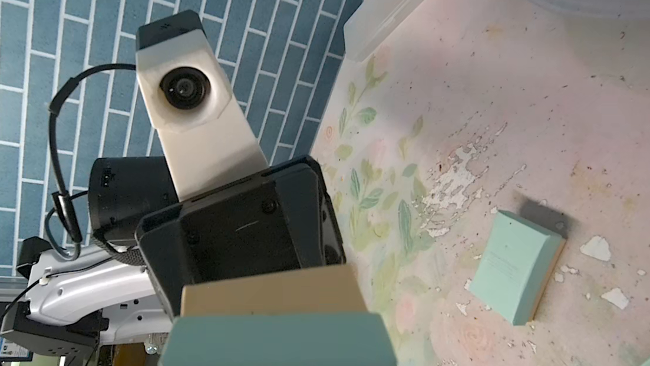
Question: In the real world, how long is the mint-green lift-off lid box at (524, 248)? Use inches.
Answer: 3.1 inches

